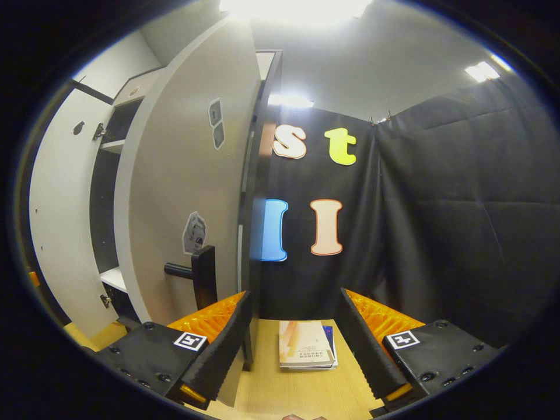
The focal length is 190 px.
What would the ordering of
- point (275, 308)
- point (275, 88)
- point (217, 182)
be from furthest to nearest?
point (275, 308)
point (275, 88)
point (217, 182)

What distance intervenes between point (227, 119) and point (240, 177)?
113 millimetres

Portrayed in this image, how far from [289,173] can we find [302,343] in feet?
2.792

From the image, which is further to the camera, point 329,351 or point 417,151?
point 417,151

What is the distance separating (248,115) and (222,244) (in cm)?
25.0

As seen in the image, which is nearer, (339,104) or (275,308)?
(275,308)

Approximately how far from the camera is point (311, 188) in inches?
36.52

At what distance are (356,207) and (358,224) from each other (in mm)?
108

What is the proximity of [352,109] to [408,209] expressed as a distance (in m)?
0.912

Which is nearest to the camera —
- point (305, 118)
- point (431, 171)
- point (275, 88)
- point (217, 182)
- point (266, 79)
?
point (217, 182)

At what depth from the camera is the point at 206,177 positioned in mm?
194

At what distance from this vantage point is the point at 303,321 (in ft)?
2.099

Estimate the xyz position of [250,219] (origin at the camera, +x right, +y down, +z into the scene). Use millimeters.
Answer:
(-52, 19, 323)

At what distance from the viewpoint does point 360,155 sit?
1.004 m

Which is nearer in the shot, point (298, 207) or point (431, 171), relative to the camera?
point (431, 171)

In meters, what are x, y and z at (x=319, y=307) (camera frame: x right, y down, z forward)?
(0.206, 0.601, 0.863)

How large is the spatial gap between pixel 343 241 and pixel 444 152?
70.9 centimetres

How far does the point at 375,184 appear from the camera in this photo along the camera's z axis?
948mm

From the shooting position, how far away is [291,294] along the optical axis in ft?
2.792

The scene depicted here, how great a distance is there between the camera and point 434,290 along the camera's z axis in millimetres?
460

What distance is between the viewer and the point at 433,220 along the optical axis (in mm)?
537

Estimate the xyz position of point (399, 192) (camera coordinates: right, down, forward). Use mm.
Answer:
(584, -100, 766)

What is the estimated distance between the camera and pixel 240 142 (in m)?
0.277
